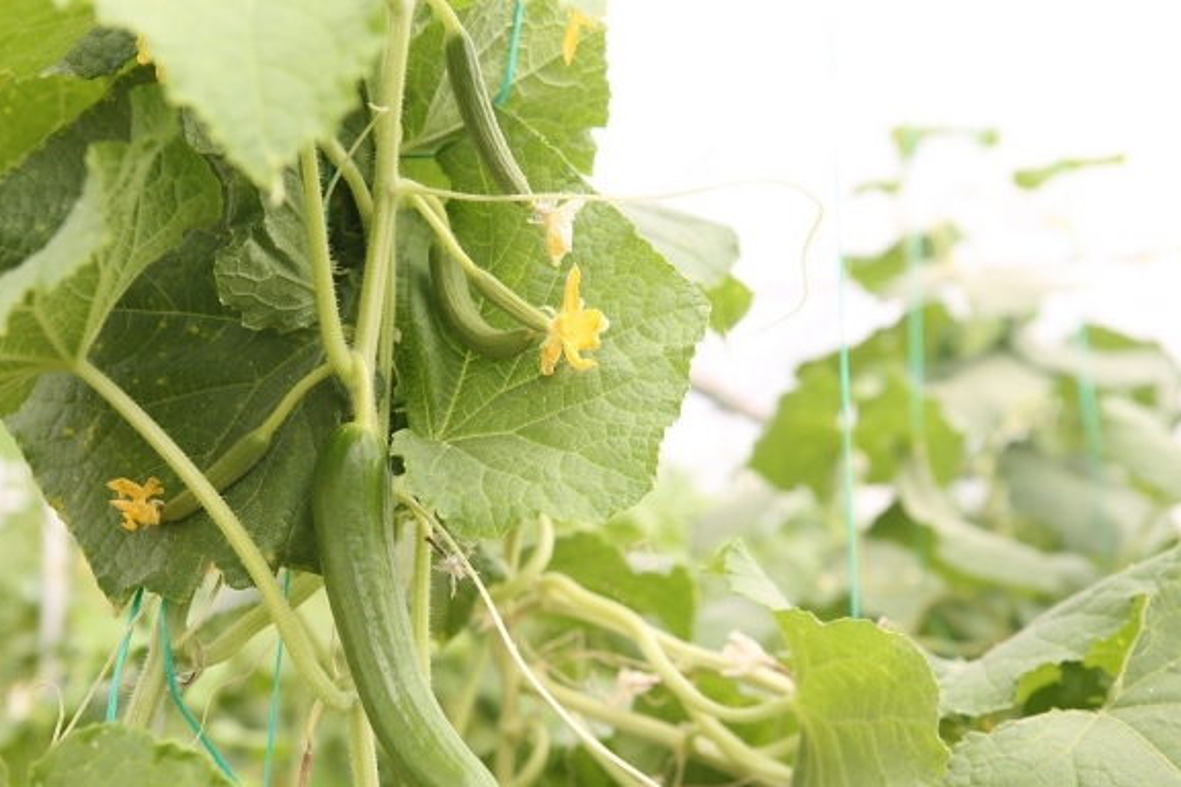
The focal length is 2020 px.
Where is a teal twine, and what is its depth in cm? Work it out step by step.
Location: (845, 355)
Opposite edges: (829, 23), (853, 613)
Apparent size = sqrt((853 - 829)^2 + (613 - 23)^2) = 590 px
True size ≈ 31.0 cm
Depth = focal length * true size / apparent size = 2020 * 31.0 / 590 = 106.1 cm
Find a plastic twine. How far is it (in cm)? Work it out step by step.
Location: (124, 656)
Opposite edges: (107, 720), (140, 587)
Apparent size = sqrt((140 - 107)^2 + (720 - 587)^2) = 137 px
True size ≈ 5.7 cm
Depth = focal length * true size / apparent size = 2020 * 5.7 / 137 = 84.0 cm
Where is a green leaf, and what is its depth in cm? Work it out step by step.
Location: (517, 408)
Opposite edges: (517, 523), (562, 162)
Apparent size = sqrt((562 - 517)^2 + (523 - 162)^2) = 364 px
True size ≈ 15.3 cm
Depth = focal length * true size / apparent size = 2020 * 15.3 / 364 = 84.9 cm
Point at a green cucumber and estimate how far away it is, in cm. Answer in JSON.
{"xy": [390, 634], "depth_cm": 76.4}
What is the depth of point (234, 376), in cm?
88.7
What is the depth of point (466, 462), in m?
0.84
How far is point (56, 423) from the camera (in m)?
0.88
